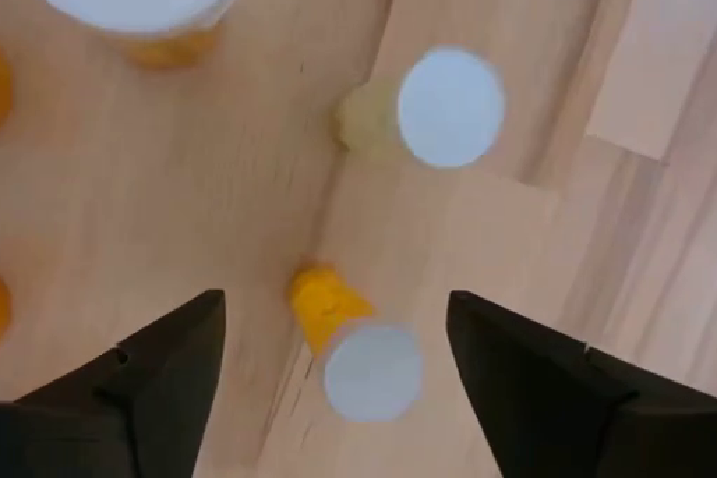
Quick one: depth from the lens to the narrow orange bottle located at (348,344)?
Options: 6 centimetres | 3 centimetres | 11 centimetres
11 centimetres
